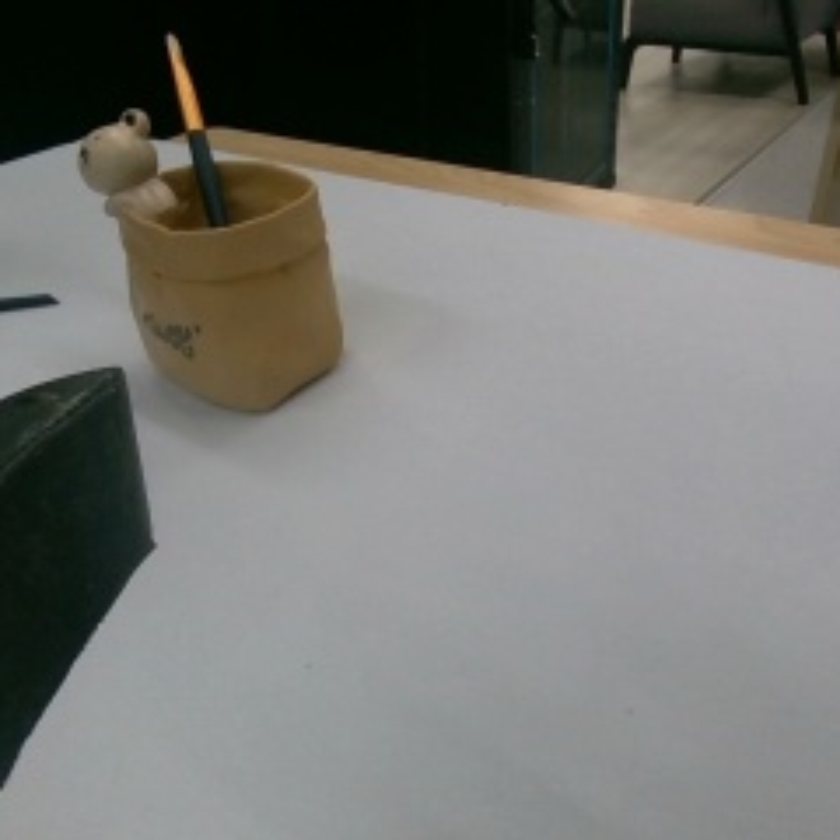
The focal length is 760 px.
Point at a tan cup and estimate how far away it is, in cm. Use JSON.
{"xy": [236, 306], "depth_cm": 27.0}
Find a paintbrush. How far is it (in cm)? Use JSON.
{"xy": [208, 180], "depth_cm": 30.0}
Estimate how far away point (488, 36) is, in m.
1.479
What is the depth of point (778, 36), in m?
3.088
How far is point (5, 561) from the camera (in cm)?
6.3
